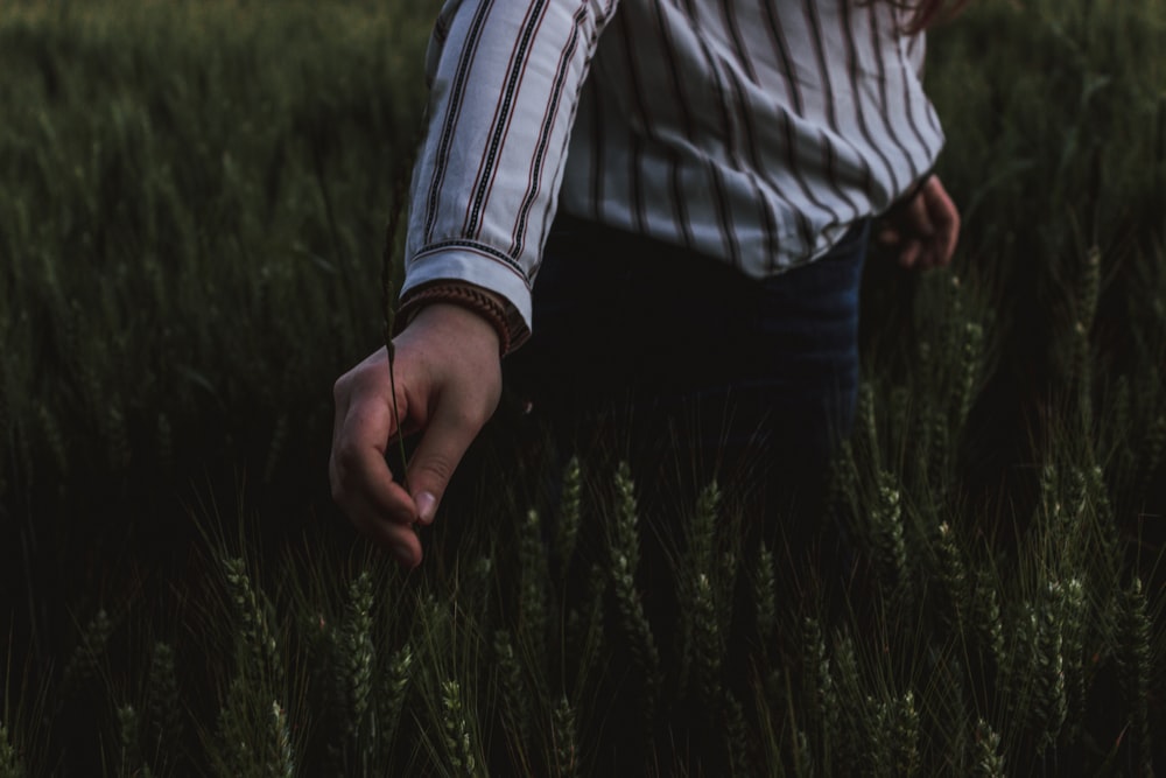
What's the end-to-end length of the beaded bracelet at pixel x=462, y=301 in cm? A rough figure will do.

Roughly 7 centimeters

How far do you reckon the shirt cuff at pixel x=478, y=277 is from the beaded bracelet at pixel x=462, y=301 in cm? A rough figure will do.

Roughly 2 centimeters

Which one is closer up, the beaded bracelet at pixel x=462, y=301 or the denim jeans at pixel x=694, y=354?

The beaded bracelet

